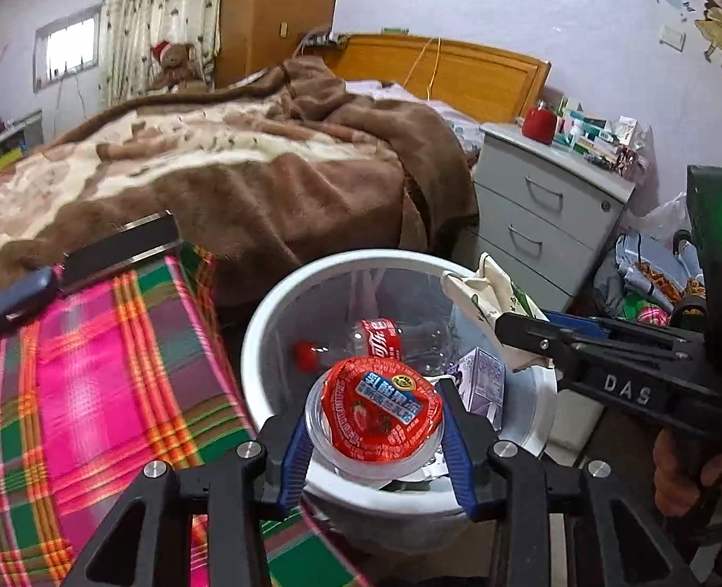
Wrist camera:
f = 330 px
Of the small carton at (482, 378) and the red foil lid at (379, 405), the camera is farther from the small carton.
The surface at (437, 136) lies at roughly 683 millimeters from the camera.
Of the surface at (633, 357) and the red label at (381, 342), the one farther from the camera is the red label at (381, 342).
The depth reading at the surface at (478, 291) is 194 millimeters.
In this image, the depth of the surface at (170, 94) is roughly 1025 millimeters.
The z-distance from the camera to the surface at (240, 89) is 1151 millimeters.
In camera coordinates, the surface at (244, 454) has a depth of 76 millimeters.
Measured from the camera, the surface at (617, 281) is 416 millimeters away.
